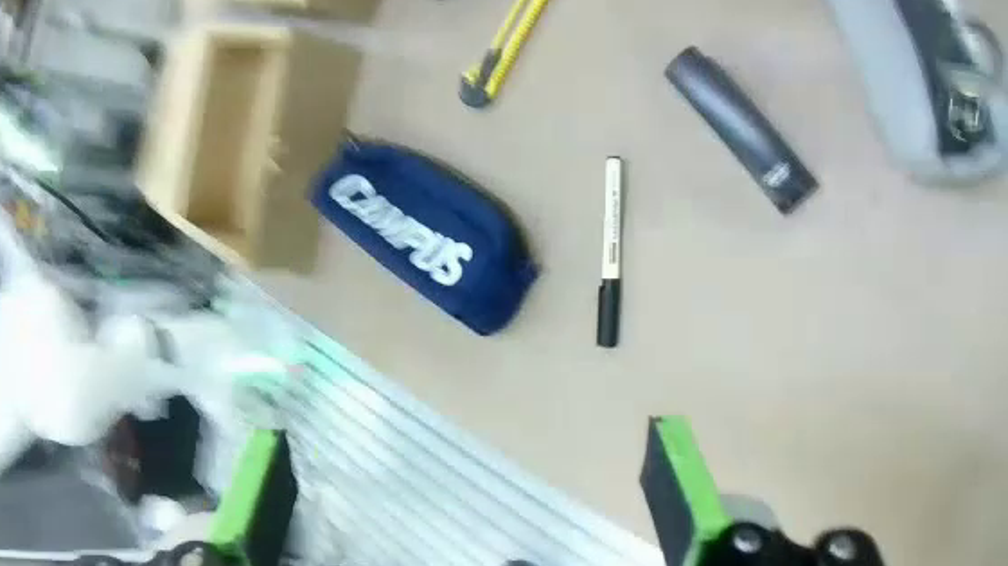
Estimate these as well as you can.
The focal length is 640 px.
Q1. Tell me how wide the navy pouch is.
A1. About 96 mm

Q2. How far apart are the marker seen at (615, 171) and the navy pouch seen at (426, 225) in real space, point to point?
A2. About 157 mm

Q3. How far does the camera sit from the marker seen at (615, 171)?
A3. About 453 mm

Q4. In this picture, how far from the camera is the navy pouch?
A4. About 518 mm

